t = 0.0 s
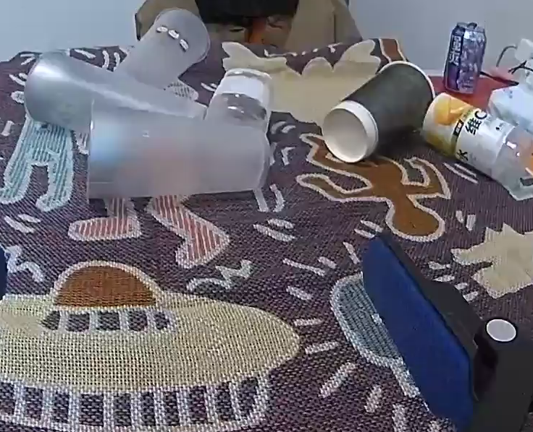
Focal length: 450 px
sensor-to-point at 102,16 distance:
164.0cm
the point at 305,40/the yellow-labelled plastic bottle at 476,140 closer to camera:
the yellow-labelled plastic bottle at 476,140
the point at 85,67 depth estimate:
43.3cm
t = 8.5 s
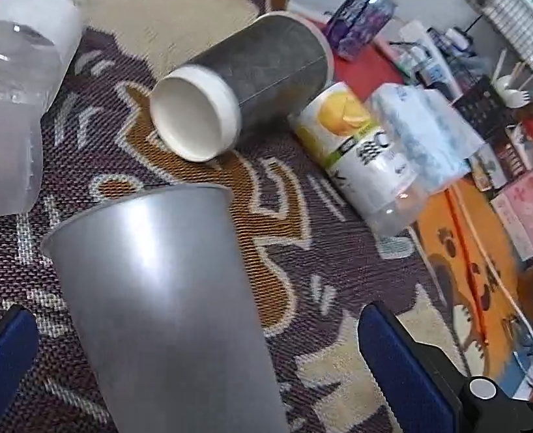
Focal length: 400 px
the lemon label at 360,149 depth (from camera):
31.6cm
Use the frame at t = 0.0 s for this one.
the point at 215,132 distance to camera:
37.4cm
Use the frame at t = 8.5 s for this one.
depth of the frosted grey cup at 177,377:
12.4cm
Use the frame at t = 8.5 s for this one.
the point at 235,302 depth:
14.0cm
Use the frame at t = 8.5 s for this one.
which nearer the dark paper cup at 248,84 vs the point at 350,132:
the dark paper cup at 248,84
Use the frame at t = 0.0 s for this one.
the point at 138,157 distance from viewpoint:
33.6cm
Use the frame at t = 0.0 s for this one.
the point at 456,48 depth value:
66.4cm
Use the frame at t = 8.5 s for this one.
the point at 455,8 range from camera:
83.5cm
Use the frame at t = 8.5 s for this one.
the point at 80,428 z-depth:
15.1cm
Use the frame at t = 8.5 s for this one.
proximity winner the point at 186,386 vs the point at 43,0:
the point at 186,386
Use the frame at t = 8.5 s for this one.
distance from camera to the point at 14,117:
14.9cm
